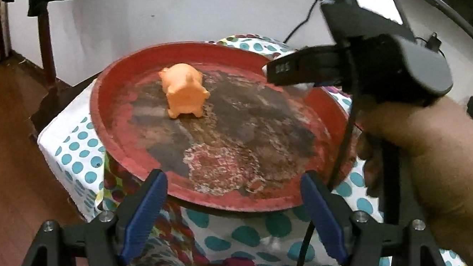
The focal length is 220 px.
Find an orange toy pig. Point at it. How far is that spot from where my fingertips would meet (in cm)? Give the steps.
Where the fingertips would meet: at (232, 168), depth ≈ 13.1 cm
Orange toy pig: at (185, 89), depth ≈ 23.8 cm
Forward = object depth − fingertip depth = 23.8 − 13.1 = 10.7 cm
Right of the fingertips ≈ -5.2 cm
Down from the fingertips ≈ -5.9 cm
Straight-line distance = √(forward² + right² + down²) = √(10.7² + (-5.2)² + (-5.9)²) = 13.3 cm
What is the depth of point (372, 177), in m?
0.12
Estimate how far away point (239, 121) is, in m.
0.28
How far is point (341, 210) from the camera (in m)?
0.07
